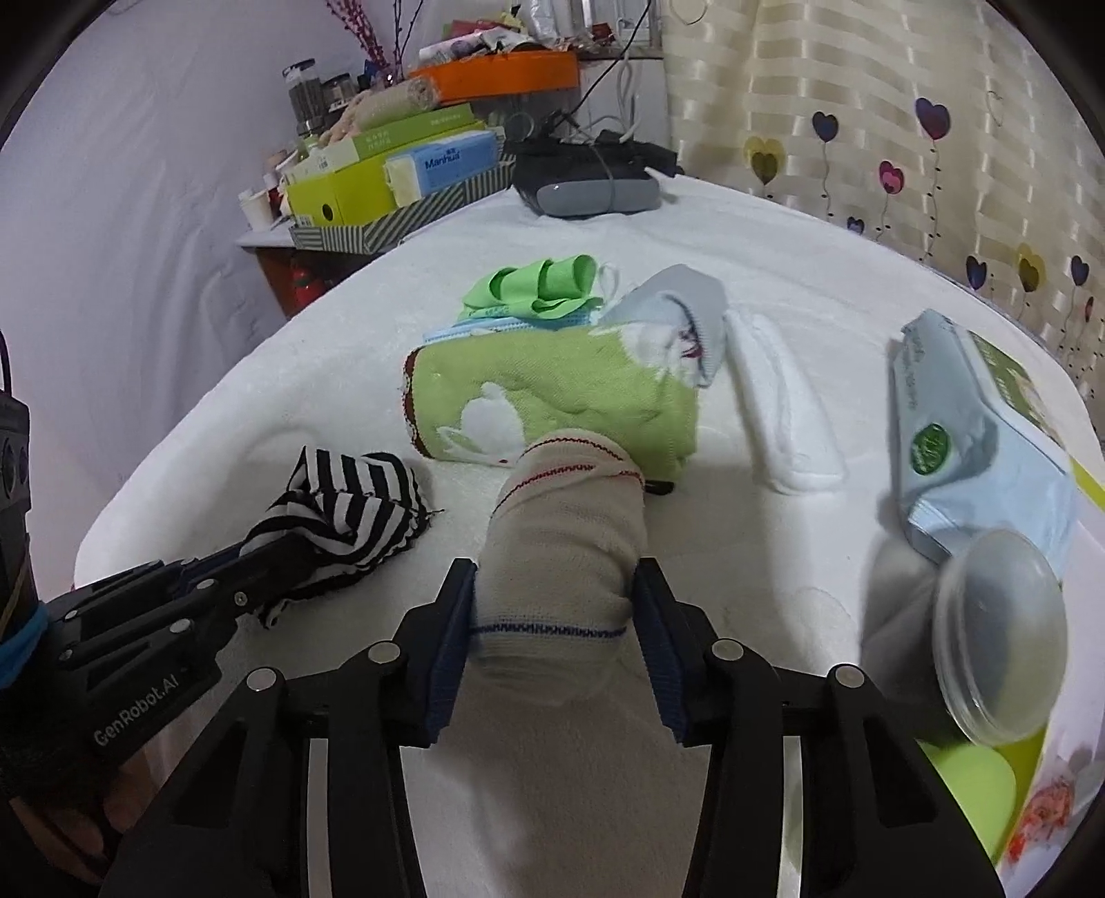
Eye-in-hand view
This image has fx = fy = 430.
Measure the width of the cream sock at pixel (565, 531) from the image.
Roughly 40 mm.

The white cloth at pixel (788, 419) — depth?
Roughly 157 mm.

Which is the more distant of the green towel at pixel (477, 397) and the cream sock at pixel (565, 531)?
The green towel.

